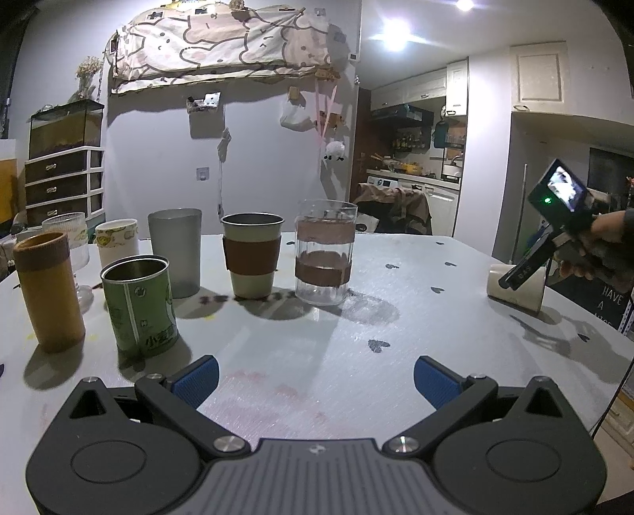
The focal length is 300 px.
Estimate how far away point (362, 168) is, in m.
3.446
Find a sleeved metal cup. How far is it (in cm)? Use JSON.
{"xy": [253, 260], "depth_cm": 36.8}
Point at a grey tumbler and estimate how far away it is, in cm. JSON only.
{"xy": [175, 252], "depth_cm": 35.1}
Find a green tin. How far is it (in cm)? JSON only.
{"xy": [139, 307], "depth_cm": 23.6}
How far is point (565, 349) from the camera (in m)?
0.301
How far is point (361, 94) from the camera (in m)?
3.067
